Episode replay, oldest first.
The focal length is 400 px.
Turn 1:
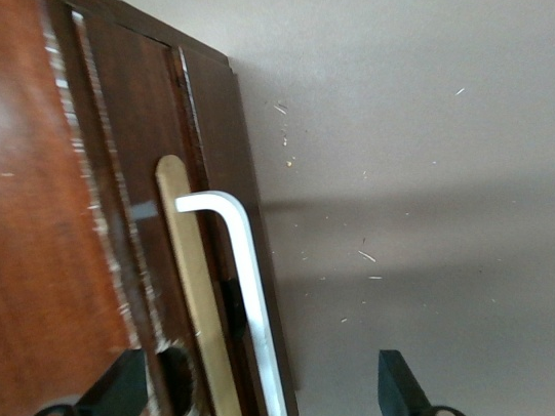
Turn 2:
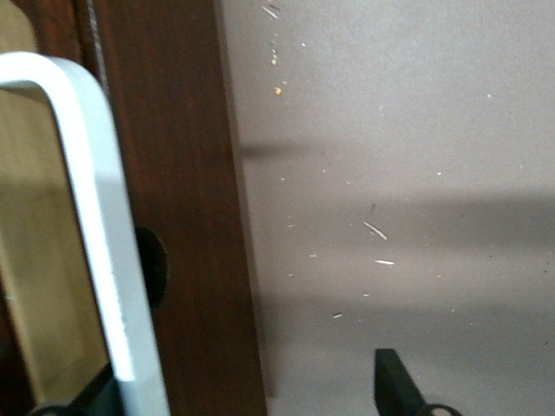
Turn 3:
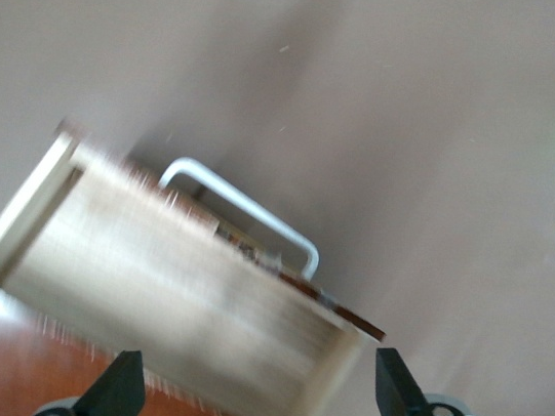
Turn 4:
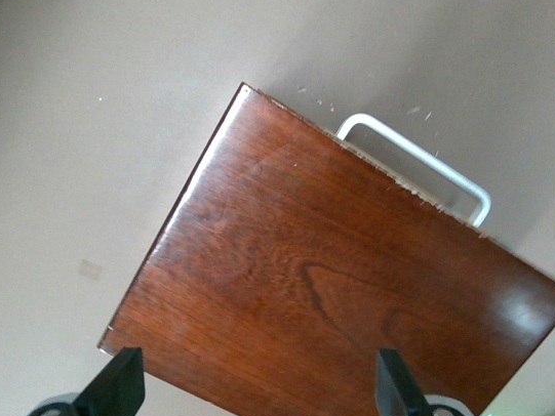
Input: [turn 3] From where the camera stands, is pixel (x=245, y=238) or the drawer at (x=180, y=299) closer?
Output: The drawer at (x=180, y=299) is closer.
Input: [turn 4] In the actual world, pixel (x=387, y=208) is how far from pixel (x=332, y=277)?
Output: Around 7 cm, point to point.
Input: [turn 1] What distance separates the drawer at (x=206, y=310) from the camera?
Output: Estimated at 20 cm.
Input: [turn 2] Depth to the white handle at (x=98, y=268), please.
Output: The white handle at (x=98, y=268) sits about 11 cm away.
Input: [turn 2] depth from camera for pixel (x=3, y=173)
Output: Somewhere near 12 cm.
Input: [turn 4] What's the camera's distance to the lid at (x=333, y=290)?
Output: Depth: 33 cm.
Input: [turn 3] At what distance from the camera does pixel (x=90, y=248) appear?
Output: Around 36 cm.
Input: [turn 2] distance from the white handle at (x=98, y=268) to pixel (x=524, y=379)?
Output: Estimated: 25 cm.
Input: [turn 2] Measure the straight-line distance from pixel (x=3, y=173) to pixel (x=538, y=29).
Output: That's roughly 23 cm.
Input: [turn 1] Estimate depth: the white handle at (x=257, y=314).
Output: The white handle at (x=257, y=314) sits about 20 cm away.
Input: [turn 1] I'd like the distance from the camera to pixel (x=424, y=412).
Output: Estimated at 11 cm.
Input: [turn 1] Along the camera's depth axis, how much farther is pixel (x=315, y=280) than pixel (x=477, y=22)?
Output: By about 6 cm.
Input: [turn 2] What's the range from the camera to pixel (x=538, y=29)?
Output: Maybe 19 cm.
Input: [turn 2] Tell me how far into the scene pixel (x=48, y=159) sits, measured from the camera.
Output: I'd say 13 cm.
